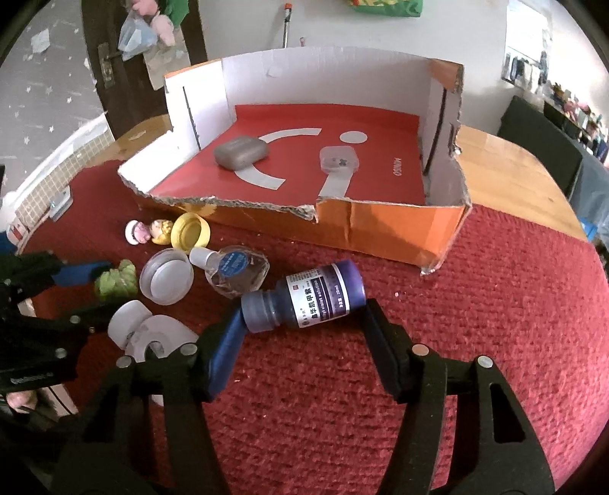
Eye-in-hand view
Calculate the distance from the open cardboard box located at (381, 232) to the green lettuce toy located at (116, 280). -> 17.1 cm
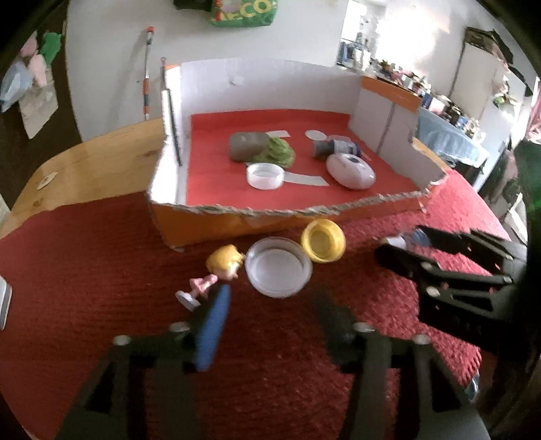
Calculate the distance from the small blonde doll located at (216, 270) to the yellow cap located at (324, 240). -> 7.9 cm
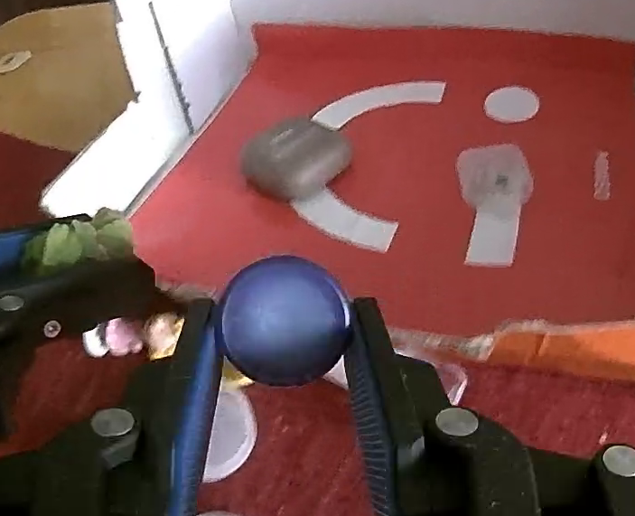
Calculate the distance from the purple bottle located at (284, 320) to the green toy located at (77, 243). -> 8.6 cm
